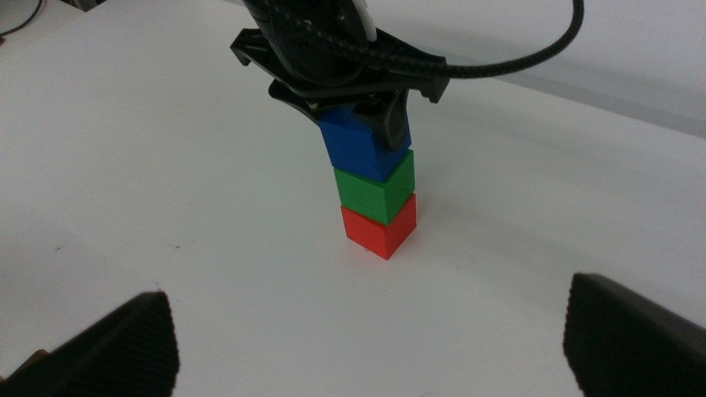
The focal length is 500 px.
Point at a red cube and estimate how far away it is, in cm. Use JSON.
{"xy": [378, 225], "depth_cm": 43.9}
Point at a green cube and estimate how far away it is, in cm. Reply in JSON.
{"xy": [375, 190], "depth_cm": 40.3}
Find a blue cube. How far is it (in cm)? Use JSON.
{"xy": [359, 140], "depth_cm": 36.7}
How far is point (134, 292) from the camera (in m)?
0.478
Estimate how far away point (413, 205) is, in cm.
46.0
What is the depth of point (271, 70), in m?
0.328
